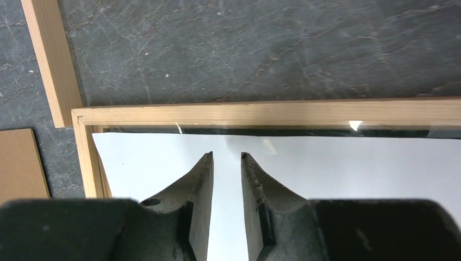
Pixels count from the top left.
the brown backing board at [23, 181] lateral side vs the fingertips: Left
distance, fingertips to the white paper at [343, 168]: 8.5 centimeters
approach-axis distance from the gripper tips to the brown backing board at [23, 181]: 4.5 centimeters
